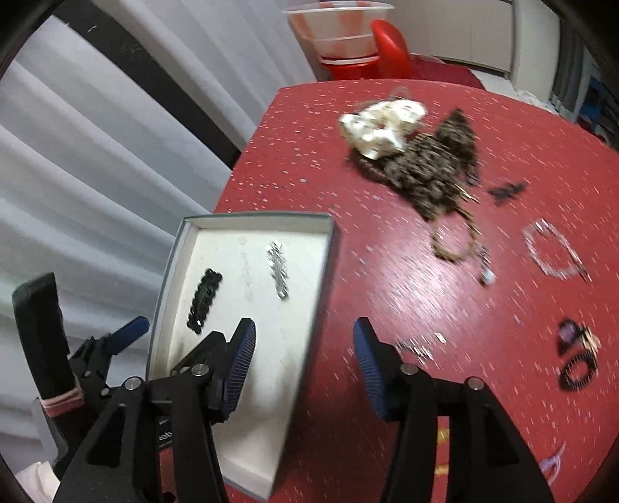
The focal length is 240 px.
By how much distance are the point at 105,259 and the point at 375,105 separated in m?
0.462

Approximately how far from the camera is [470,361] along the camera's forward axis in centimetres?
16.1

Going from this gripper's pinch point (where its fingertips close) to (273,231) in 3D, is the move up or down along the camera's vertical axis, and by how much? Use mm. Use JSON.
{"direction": "up", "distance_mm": 74}

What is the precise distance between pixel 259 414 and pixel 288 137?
0.371 metres

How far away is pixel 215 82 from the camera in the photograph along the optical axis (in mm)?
409

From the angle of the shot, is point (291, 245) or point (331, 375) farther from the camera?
point (291, 245)

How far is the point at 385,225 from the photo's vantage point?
23.0 cm

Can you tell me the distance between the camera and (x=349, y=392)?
195 millimetres

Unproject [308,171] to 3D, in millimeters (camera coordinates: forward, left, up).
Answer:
(288, -7, 118)

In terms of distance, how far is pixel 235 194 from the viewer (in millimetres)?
325

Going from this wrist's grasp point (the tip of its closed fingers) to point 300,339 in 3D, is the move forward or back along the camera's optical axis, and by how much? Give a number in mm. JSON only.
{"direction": "forward", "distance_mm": 95}

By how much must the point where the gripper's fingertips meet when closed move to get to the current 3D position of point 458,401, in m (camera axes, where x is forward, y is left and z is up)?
(-0.068, -0.054, -0.012)

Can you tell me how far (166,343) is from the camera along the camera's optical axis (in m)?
0.282

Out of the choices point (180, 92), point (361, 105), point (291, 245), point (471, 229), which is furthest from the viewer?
point (180, 92)

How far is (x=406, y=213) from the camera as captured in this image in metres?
0.225

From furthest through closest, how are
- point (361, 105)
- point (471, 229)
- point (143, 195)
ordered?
1. point (143, 195)
2. point (361, 105)
3. point (471, 229)

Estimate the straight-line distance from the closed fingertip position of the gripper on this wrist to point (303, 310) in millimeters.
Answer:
104

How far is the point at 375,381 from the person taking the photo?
0.081 m

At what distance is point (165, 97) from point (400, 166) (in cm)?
52.9

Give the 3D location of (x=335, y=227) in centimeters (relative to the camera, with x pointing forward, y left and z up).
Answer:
(23.5, -3.3, 3.7)

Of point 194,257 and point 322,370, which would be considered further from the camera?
point 194,257

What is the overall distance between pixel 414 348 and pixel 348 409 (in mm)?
83

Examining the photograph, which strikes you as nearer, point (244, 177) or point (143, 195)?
point (244, 177)

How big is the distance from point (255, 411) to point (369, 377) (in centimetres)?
18.6

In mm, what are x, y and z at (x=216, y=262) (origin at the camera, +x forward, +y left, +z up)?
(294, 112, 3)

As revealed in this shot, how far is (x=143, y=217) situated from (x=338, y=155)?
0.368 metres

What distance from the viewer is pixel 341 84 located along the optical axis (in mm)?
332
